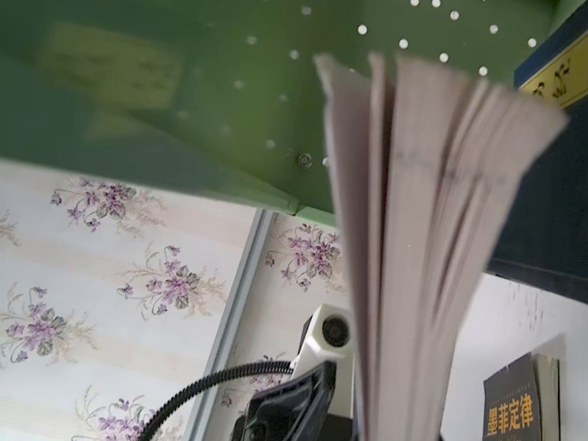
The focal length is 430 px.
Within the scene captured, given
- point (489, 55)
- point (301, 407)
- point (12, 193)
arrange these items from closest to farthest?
point (301, 407) < point (489, 55) < point (12, 193)

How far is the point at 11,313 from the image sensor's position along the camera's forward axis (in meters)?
0.847

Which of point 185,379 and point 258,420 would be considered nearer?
point 258,420

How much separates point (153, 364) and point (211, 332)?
101mm

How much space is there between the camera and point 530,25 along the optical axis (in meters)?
0.283

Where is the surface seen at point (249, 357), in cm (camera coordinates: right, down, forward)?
(-6.8, 22.3, 80.4)

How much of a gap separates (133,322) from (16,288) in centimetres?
19.7

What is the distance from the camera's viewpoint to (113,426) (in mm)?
797

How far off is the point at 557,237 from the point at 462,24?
0.585 ft

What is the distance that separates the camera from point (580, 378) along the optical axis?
1.119 ft

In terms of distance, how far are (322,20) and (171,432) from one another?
27.48 inches

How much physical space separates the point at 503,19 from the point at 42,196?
84.0 centimetres

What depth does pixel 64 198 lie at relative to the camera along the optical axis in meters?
0.885

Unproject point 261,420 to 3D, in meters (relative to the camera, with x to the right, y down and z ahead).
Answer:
(-0.014, 0.100, 0.246)

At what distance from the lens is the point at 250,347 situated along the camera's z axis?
0.807 metres

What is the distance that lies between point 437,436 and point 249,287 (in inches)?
29.19

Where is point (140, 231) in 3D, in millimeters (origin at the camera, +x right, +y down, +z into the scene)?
(-262, 17, 865)

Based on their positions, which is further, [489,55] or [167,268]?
[167,268]

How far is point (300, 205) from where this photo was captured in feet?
0.960

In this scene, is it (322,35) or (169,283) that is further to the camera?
(169,283)

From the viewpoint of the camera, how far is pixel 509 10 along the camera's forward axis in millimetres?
285

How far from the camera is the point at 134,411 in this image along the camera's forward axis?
0.800 m

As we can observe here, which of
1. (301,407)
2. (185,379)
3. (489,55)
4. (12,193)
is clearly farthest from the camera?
(12,193)
